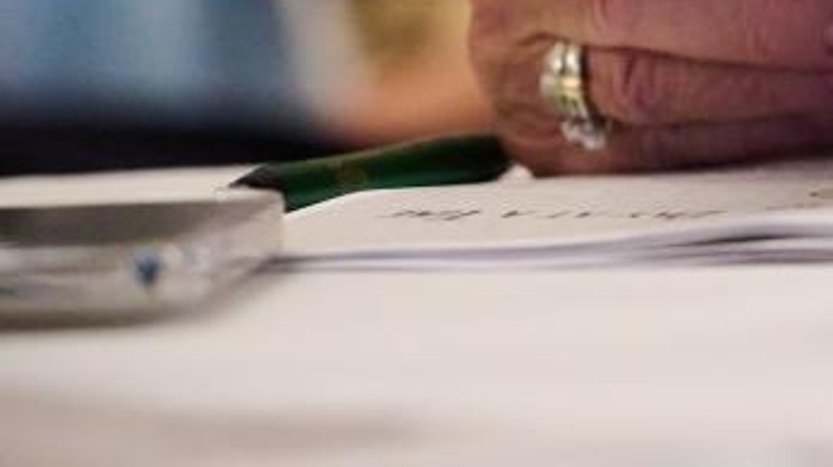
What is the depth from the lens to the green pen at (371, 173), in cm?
147.1
